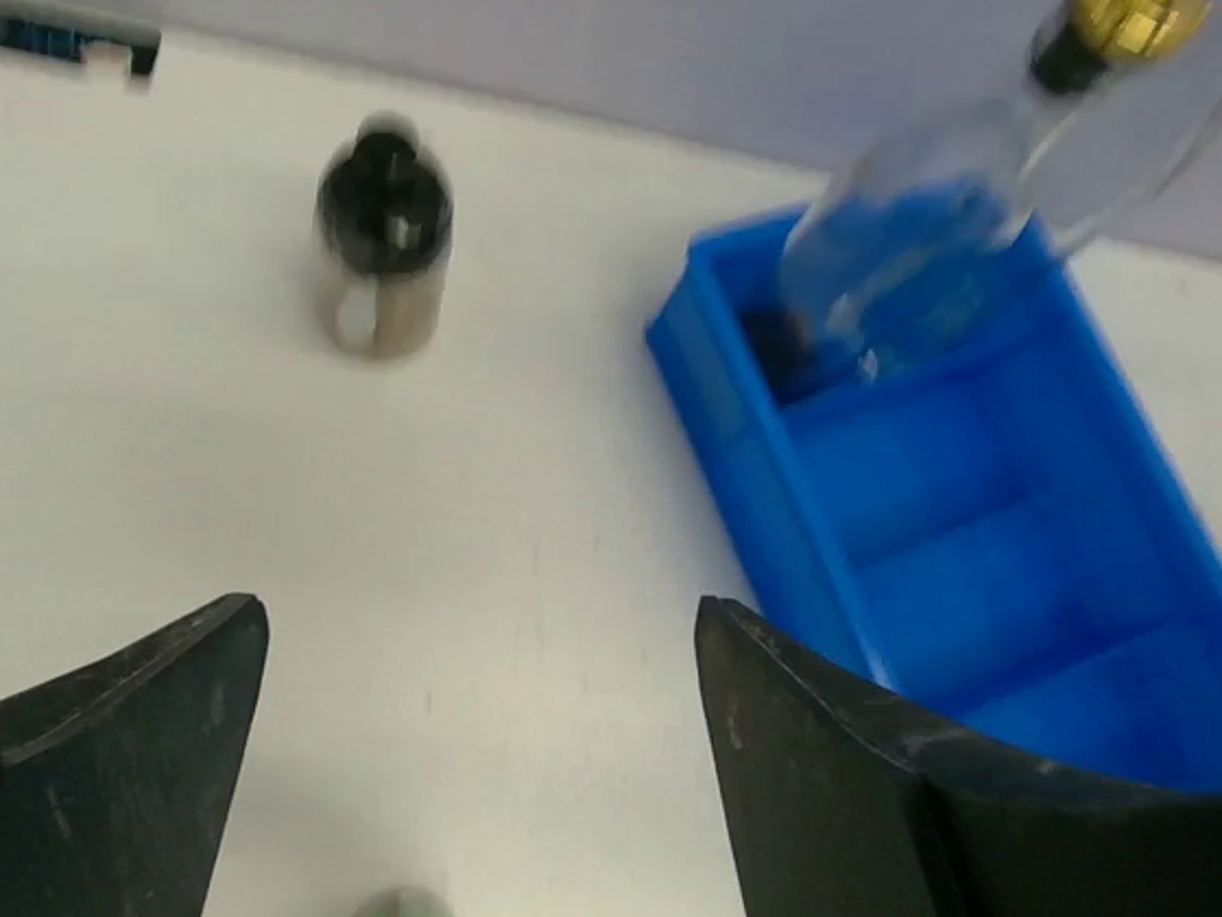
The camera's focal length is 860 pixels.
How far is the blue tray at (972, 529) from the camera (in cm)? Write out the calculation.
Physical span ≈ 21.3 cm
Opposite edges: (762, 602), (1146, 429)
Span in pixels = √((1146 - 762)² + (602 - 429)²) = 421 px
Distance = focal length · physical span / span in pixels = 860 · 21.3 / 421 = 43.5 cm
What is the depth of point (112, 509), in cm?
41.2
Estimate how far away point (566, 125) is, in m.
0.50
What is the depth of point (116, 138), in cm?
45.8
